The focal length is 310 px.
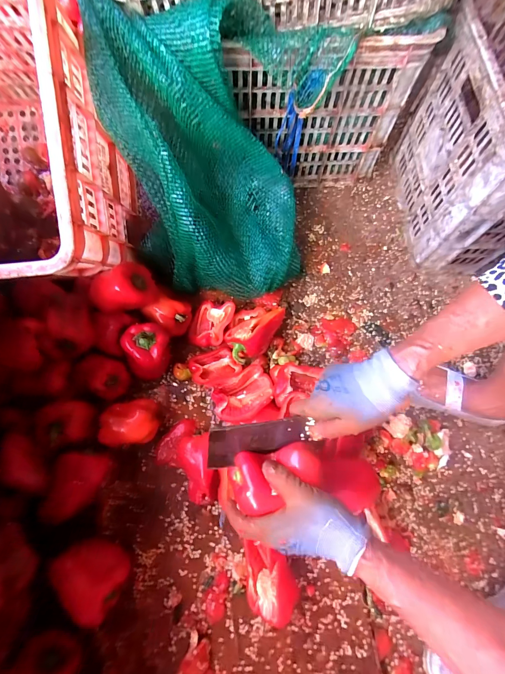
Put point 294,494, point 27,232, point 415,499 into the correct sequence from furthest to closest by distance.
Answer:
point 27,232 > point 415,499 > point 294,494

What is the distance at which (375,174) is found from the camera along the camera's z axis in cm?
75.4

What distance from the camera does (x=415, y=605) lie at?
0.274 metres

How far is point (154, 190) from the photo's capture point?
48.8 centimetres

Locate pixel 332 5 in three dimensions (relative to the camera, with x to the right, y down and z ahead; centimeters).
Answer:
(12.3, -50.9, 47.1)

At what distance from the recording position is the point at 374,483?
1.442 ft

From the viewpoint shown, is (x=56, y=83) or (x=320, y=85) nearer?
(x=56, y=83)

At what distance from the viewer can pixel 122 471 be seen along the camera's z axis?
518 millimetres

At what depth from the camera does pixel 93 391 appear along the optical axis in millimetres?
515

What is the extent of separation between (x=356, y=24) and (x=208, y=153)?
0.966ft

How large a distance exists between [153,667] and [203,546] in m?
0.162

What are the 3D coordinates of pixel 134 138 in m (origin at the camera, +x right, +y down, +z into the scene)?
(-0.171, -0.287, 0.444)

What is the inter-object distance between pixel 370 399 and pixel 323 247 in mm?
447

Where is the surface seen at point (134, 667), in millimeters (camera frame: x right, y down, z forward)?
(-168, 471, 438)

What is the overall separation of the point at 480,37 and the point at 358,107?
18.0 centimetres

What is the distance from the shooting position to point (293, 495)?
331mm

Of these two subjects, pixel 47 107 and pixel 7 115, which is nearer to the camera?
pixel 47 107

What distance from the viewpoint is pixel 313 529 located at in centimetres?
31.2

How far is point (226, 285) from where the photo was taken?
1.842ft

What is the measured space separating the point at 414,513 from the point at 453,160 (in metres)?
0.601

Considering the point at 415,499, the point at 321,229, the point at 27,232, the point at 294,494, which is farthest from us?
the point at 321,229

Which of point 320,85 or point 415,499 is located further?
point 415,499
